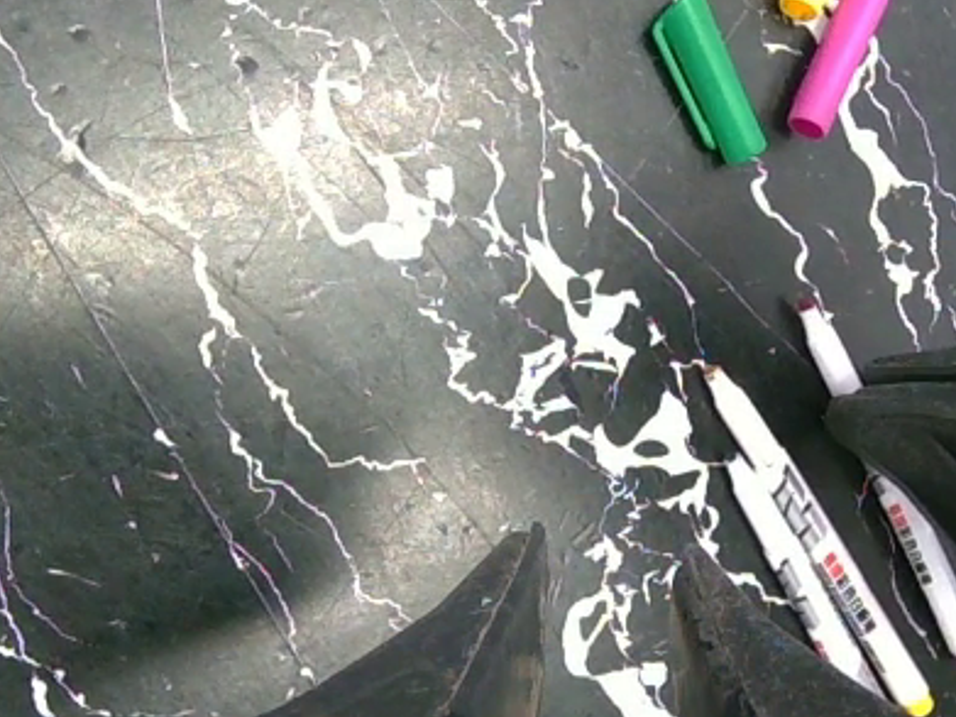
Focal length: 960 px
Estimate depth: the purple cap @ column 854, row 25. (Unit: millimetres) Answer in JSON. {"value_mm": 242}
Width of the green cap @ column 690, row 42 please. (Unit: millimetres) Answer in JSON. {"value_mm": 14}
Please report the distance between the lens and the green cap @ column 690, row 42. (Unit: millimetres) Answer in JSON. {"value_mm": 224}
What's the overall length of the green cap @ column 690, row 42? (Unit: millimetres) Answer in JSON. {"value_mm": 40}
